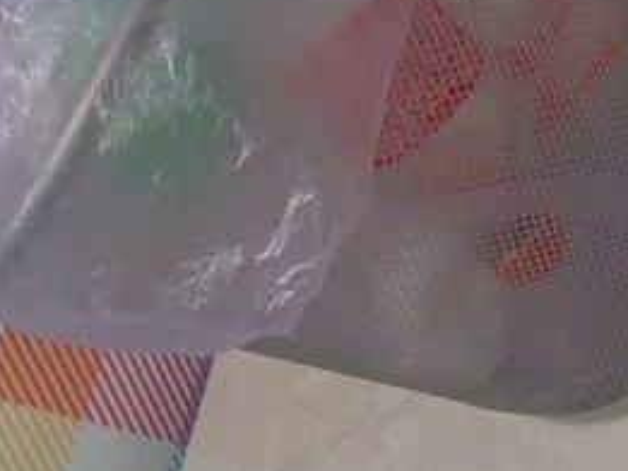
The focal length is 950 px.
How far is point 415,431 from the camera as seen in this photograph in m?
0.545

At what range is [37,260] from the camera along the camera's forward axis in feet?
0.851

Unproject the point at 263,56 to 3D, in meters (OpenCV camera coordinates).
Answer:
(-0.013, -0.046, 0.242)

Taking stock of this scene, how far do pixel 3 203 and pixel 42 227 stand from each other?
0.038 ft

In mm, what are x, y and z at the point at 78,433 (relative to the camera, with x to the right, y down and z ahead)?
(-195, 165, 818)

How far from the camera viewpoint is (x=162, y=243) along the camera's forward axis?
26.3cm

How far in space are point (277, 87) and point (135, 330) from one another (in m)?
0.085

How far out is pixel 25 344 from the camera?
2.613ft

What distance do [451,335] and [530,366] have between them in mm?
43

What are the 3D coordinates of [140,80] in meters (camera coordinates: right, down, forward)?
(-0.042, -0.038, 0.237)

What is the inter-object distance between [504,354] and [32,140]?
0.194m

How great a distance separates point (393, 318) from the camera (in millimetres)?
329

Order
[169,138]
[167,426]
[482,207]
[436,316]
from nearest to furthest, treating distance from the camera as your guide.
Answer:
[169,138]
[482,207]
[436,316]
[167,426]

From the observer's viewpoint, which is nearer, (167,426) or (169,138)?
(169,138)

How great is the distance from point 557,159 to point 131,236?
13.9 cm

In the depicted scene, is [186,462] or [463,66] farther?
[186,462]

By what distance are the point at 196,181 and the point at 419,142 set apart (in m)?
0.070

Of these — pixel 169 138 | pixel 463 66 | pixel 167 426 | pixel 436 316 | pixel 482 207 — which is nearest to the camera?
pixel 169 138

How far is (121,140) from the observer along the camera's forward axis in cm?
24.5

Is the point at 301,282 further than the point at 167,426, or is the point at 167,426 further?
the point at 167,426

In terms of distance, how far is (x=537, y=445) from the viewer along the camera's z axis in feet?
1.493

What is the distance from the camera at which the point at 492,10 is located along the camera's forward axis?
0.279 metres

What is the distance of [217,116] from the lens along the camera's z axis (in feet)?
0.805
